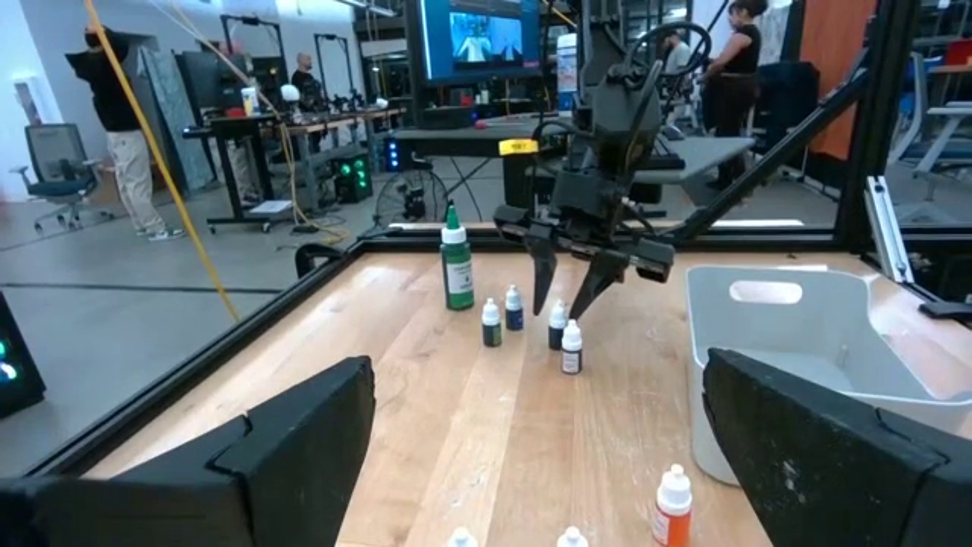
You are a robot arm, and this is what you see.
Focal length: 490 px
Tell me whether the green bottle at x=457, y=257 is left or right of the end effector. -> left
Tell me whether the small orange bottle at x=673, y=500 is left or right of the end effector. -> right
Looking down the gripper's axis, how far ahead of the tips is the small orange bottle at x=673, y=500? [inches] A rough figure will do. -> 4 in
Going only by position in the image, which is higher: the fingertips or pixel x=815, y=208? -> pixel x=815, y=208
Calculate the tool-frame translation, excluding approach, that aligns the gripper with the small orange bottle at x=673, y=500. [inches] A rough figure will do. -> 3 in right, 6 in down
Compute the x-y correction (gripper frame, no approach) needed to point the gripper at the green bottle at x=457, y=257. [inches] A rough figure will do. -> 2 in left, 4 in down
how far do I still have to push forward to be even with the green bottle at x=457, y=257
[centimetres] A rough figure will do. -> 43 cm
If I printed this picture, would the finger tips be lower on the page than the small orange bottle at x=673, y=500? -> no
